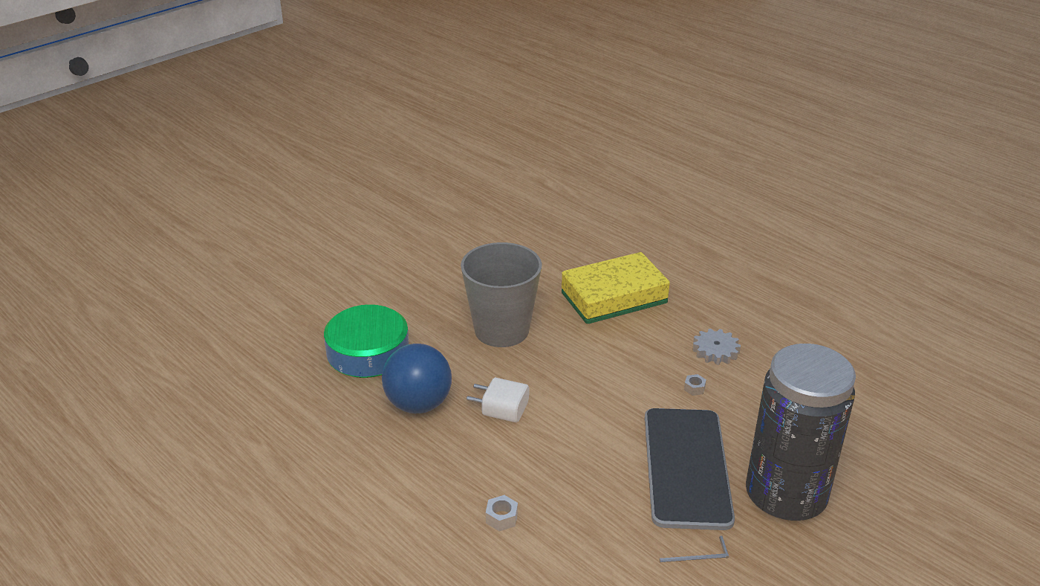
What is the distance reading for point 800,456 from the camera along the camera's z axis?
0.849m

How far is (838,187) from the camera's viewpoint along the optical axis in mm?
1366

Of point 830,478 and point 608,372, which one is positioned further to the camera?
point 608,372

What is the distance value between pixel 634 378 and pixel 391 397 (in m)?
0.248

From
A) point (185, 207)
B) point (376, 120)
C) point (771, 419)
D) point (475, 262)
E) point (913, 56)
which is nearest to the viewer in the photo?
point (771, 419)

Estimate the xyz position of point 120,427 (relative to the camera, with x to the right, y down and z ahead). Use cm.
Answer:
(-37.9, 12.8, 99.1)

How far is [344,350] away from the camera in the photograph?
1.034m

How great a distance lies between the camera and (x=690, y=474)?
3.062 feet

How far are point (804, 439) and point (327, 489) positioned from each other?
412 mm

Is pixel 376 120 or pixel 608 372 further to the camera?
pixel 376 120

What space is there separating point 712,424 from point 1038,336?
397 millimetres

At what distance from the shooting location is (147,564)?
2.818 ft

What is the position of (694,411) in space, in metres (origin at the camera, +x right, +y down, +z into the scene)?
(0.168, 0.113, 1.000)

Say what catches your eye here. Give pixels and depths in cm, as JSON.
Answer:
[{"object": "phone", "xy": [687, 470], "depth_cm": 93.7}, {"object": "hex key", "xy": [700, 557], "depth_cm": 86.3}]

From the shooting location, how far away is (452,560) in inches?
34.01

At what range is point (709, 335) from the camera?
1094 mm

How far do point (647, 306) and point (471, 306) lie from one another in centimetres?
20.3

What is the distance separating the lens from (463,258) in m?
1.075
